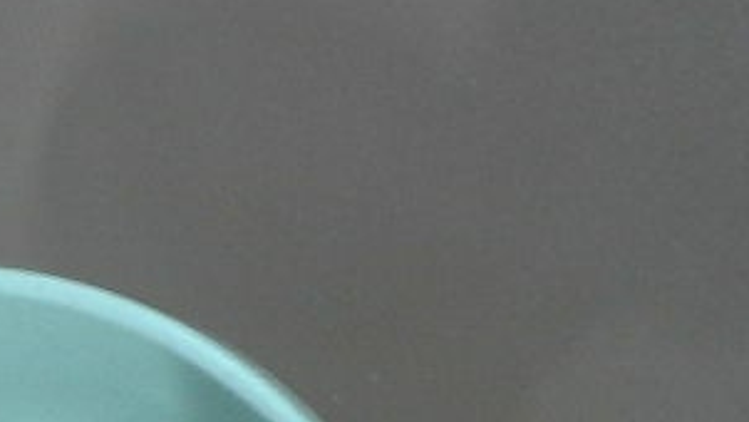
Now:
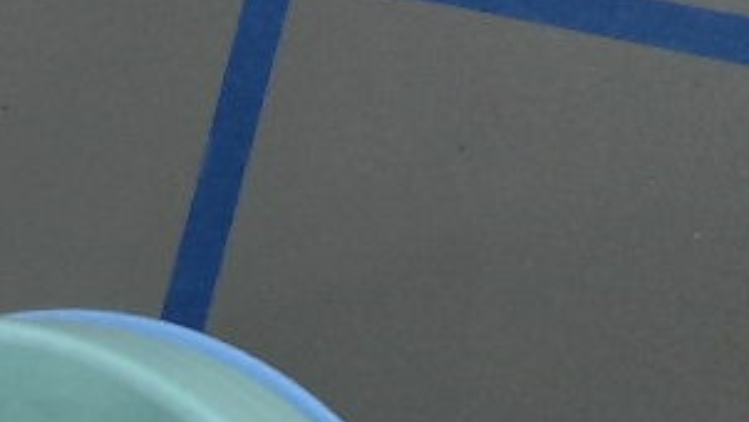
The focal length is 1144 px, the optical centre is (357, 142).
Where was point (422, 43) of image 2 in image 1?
out of view
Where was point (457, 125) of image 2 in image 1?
out of view
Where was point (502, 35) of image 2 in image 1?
out of view
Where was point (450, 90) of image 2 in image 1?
out of view
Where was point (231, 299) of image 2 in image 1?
out of view
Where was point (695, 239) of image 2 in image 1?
out of view
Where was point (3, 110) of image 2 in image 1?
out of view
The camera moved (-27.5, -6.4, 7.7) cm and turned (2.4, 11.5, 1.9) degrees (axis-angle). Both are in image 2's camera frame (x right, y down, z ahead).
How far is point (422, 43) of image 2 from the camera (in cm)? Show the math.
Match in image 1: out of view, so can't triangulate
Estimated depth ≈ 24.4 cm
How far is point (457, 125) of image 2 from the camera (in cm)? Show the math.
Match in image 1: out of view, so can't triangulate
Estimated depth ≈ 24.1 cm
